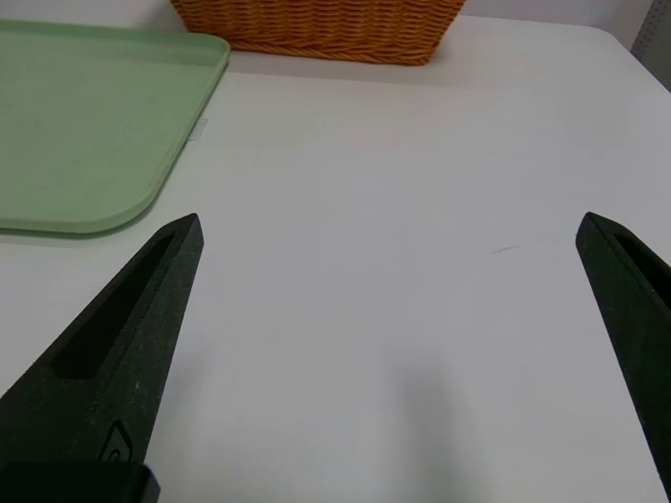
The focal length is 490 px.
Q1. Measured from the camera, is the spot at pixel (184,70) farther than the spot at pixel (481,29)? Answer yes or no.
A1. no

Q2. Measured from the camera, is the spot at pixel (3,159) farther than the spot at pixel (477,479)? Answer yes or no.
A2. yes

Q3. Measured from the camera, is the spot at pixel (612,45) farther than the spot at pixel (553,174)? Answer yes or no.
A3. yes

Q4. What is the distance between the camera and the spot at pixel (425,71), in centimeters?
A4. 44.0

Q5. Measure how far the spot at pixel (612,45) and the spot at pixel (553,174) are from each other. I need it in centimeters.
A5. 30.2

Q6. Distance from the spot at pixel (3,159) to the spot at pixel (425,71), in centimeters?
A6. 33.3

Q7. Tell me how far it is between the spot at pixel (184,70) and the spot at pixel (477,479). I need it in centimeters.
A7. 37.3

